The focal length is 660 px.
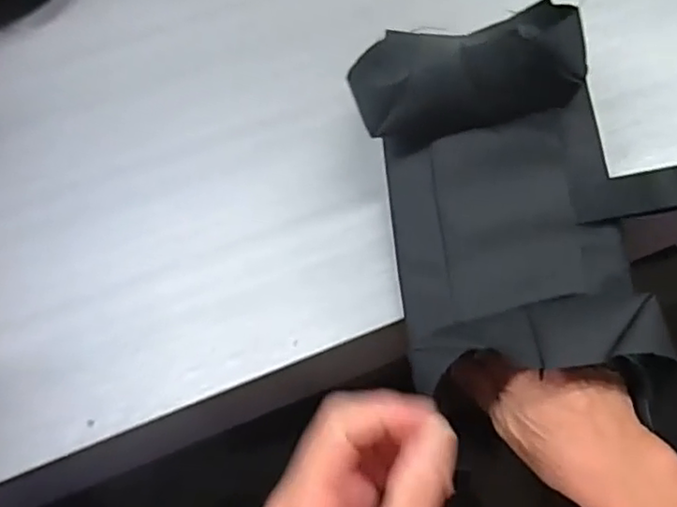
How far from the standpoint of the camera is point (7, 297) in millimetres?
489

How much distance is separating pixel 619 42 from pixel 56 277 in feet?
1.409

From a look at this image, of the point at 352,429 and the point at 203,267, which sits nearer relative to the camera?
the point at 352,429

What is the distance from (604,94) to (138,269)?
34.7 cm

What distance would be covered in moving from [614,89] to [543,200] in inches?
5.05

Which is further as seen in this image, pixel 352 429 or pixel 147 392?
pixel 147 392

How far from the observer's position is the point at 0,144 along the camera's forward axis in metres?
0.518

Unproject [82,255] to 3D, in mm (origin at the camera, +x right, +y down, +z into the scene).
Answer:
(-162, 0, 486)

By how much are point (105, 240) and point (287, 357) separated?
14.7cm

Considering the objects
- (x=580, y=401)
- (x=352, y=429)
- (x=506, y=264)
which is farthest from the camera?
(x=506, y=264)

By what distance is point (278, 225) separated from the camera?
465 mm

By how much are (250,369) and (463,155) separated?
0.194 meters

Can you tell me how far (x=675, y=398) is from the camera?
1.035 m

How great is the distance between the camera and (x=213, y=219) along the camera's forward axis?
47.7 centimetres

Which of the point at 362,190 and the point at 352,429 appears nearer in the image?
the point at 352,429

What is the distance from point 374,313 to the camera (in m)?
0.432

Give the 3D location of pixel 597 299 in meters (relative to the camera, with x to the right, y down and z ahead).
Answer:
(0.159, 0.029, 0.385)

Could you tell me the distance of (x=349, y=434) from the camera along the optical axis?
301 millimetres

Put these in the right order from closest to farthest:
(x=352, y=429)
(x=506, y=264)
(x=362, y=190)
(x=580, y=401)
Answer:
(x=352, y=429)
(x=580, y=401)
(x=506, y=264)
(x=362, y=190)

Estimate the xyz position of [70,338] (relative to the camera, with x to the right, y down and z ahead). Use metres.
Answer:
(-0.163, 0.053, 0.473)

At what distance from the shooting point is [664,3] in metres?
0.468

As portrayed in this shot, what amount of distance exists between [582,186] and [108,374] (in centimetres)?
32.3

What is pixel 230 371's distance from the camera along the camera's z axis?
1.490 ft
